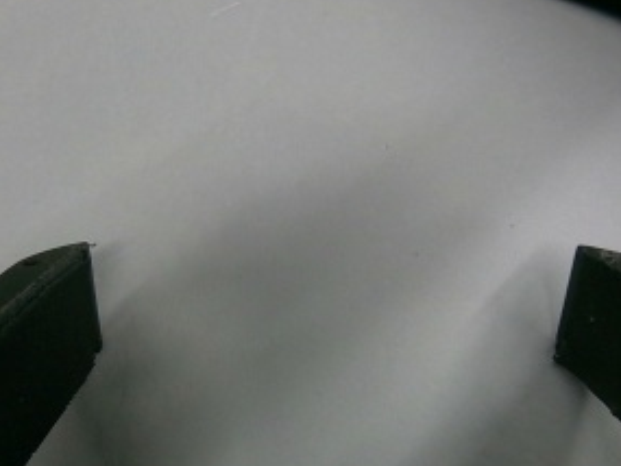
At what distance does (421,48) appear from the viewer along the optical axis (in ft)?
0.461

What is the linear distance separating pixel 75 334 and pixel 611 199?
12.6 centimetres

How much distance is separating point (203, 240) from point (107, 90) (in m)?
0.055

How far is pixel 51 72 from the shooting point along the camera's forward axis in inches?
5.16

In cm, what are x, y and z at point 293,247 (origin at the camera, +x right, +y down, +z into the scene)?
(-0.4, 0.3, 11.2)

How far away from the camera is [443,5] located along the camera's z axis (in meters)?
0.149

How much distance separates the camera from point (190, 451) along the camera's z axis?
93 mm

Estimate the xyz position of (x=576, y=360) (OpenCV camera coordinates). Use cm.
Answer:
(4.9, 2.4, 9.0)

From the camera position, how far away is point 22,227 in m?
0.111

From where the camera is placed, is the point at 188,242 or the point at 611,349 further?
the point at 188,242

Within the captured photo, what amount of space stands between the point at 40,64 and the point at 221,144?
0.062 m

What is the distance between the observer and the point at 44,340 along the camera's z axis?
0.067m

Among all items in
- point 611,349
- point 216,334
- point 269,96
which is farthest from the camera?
point 269,96

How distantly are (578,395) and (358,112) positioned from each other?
0.084 m

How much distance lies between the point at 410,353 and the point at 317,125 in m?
0.063

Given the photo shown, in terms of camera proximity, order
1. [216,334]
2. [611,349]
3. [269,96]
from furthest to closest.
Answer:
1. [269,96]
2. [216,334]
3. [611,349]

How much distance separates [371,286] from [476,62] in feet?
0.253

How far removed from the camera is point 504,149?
127 millimetres

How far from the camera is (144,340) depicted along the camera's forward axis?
10.1 cm

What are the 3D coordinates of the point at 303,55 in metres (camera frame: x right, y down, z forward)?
(-0.002, -0.052, 0.137)

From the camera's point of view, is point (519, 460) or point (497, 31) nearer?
point (519, 460)

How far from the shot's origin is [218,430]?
0.095 metres
